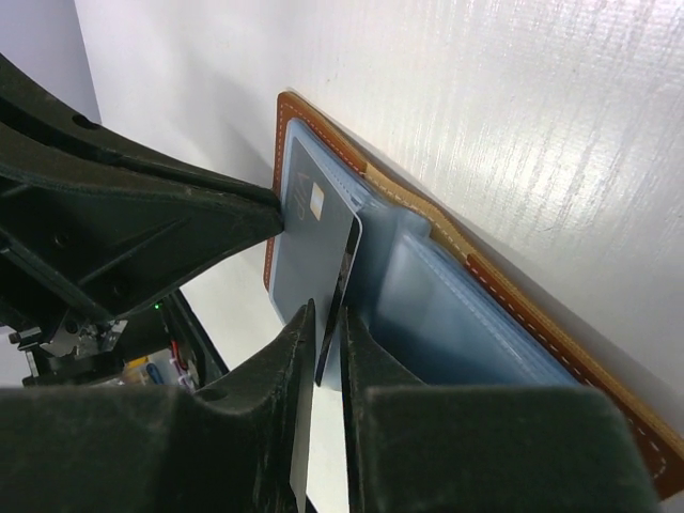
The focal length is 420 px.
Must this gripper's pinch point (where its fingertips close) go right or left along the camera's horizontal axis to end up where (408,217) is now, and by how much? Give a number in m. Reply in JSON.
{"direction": "right", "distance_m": 0.023}

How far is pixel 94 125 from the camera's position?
0.158m

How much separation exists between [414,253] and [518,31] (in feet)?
0.174

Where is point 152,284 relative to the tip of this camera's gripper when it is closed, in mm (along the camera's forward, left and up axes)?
(25, 74, 9)

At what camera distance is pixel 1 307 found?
0.483 feet

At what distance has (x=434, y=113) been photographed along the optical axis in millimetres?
104

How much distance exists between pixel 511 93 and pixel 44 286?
17.8cm

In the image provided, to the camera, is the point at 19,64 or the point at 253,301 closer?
the point at 253,301

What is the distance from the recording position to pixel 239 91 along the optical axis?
0.624 feet

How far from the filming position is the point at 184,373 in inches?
21.56

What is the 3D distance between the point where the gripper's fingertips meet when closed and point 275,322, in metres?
0.093

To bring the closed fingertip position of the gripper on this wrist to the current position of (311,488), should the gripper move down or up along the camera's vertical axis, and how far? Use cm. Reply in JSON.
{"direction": "down", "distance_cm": 12.7}

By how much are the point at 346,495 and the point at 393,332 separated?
14.6 centimetres

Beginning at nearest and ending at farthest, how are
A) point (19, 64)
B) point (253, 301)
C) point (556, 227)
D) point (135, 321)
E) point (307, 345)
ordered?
point (556, 227)
point (307, 345)
point (253, 301)
point (135, 321)
point (19, 64)

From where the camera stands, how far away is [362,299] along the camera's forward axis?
0.130 m

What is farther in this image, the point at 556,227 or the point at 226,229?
the point at 226,229

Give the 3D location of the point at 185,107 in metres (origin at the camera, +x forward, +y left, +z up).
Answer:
(0.259, 0.099, 0.094)

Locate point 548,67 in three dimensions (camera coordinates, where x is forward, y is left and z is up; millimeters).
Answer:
(79, -39, 36)

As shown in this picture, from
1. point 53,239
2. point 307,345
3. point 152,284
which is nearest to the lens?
point 307,345

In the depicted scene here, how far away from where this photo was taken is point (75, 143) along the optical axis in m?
0.148

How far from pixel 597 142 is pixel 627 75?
1.2 cm

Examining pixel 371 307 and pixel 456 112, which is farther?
pixel 371 307

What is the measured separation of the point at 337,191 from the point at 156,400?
100 mm

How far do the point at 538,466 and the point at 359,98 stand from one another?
11.5cm

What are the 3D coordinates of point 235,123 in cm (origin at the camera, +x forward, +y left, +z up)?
(20.3, 5.3, 6.6)

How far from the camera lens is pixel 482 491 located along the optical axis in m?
0.029

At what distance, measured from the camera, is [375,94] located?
11.9 centimetres
